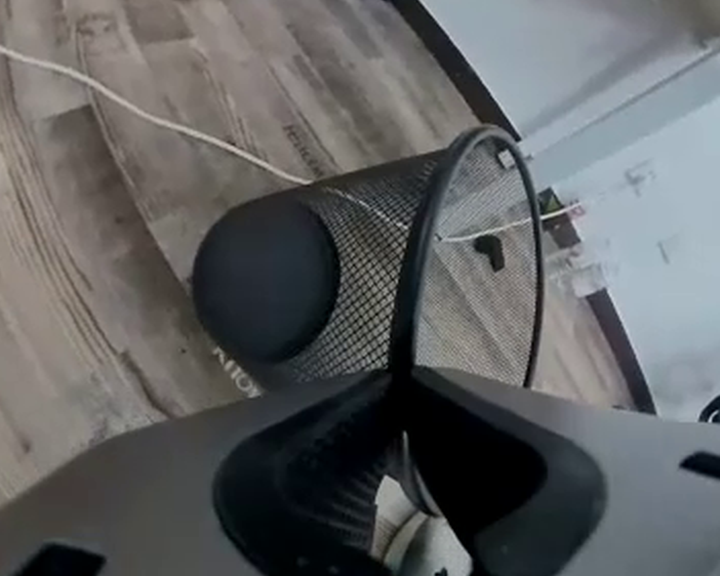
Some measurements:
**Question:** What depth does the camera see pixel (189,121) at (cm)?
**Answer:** It's about 35.7cm away.

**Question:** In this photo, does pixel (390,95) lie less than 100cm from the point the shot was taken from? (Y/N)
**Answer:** Y

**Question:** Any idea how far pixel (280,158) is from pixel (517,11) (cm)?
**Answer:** That's roughly 81.1cm.

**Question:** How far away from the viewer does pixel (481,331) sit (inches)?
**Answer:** Close to 23.1in.

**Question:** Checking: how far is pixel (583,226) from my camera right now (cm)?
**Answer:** Estimated at 84.2cm.

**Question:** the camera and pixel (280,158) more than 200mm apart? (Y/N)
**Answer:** Y

